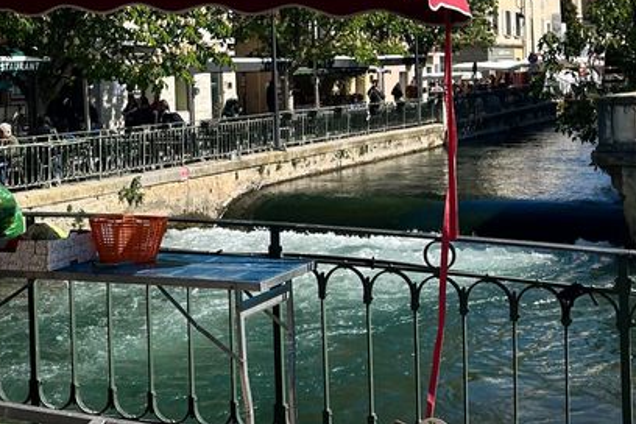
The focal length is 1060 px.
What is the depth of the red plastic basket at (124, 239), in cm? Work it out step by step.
Edges: (88, 228), (167, 228)
Real size ≈ 36.4 cm
Apparent size = 167 - 88 = 79 px
Distance from the camera = focal length × real size / apparent size = 1060 × 36.4 / 79 = 488.4 cm
